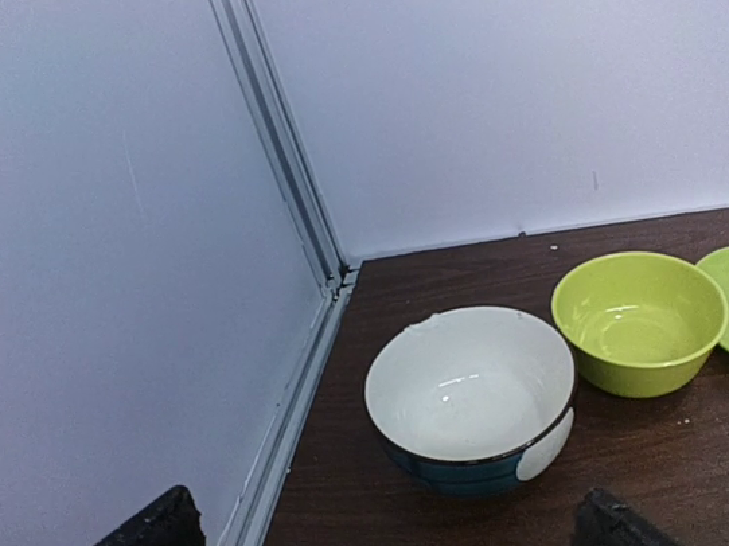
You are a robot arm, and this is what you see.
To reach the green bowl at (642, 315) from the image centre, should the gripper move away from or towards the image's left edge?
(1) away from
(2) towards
1
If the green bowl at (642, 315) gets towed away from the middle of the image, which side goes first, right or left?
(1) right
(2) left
1
